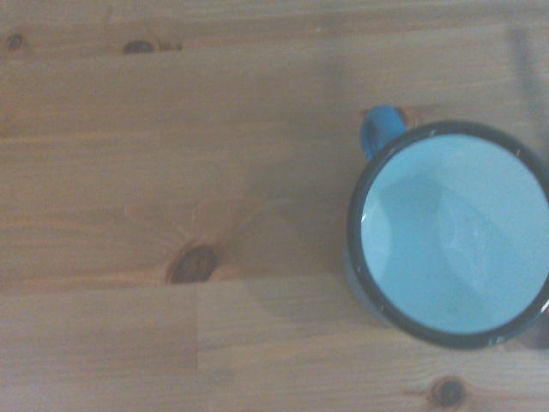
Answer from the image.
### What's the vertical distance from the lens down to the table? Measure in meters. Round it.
About 0.29m

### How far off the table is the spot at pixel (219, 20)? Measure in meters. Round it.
About 0.00m

